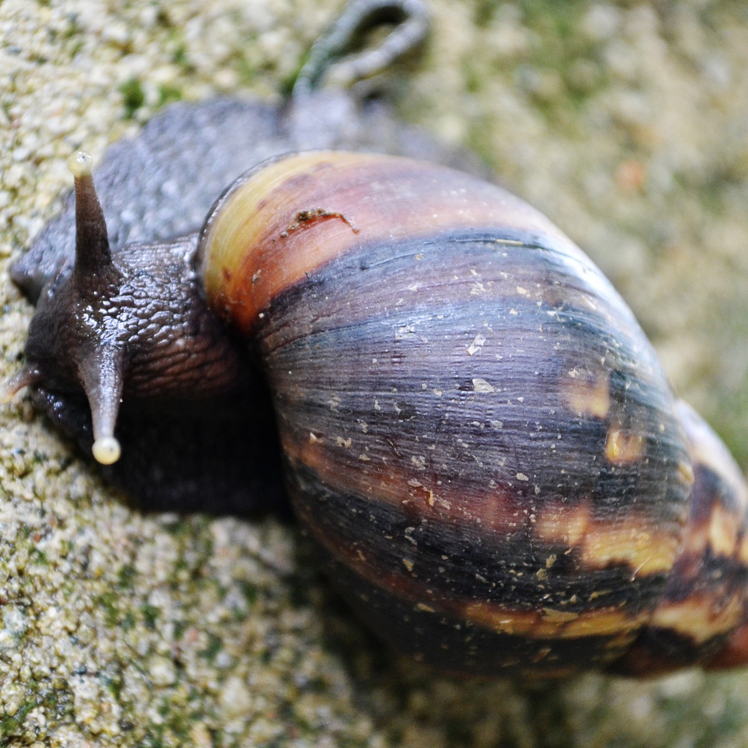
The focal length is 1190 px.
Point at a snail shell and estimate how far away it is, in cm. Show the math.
Pixel: (485, 426)
Edge pixels: (242, 180), (718, 660)
Size in the image = sqrt((718 - 242)**2 + (660 - 180)**2) = 676 px
Actual size ~ 6.6 cm
Distance from the camera = focal length * actual size / size in the image = 1190 * 6.6 / 676 = 11.6 cm
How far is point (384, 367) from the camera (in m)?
0.112
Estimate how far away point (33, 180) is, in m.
0.130
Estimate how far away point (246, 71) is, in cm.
15.2
